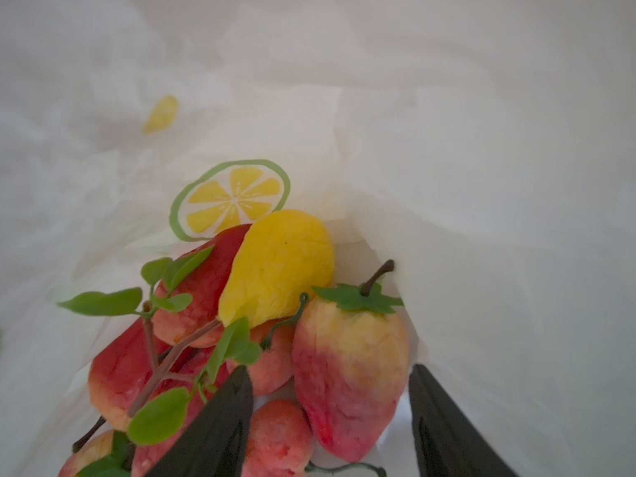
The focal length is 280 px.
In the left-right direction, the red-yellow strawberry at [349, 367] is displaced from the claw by one centimetre right.
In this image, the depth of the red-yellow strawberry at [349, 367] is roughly eleven centimetres.
